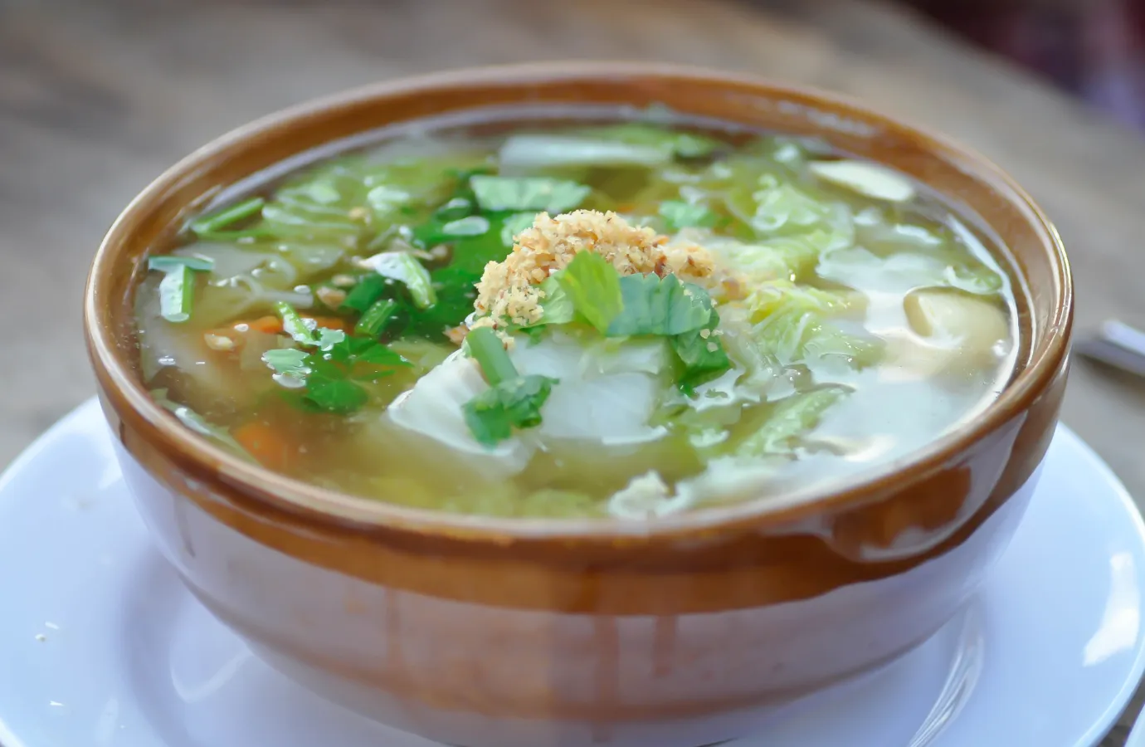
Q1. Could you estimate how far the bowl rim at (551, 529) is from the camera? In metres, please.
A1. 0.268 m

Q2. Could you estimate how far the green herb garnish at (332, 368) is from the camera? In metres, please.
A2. 0.342 m

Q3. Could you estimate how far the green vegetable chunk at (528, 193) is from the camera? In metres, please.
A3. 0.409 m

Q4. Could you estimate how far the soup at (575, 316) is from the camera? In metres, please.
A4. 0.333 m

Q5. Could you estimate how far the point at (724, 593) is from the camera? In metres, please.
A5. 0.274 m

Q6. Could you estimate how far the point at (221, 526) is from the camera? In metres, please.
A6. 0.286 m

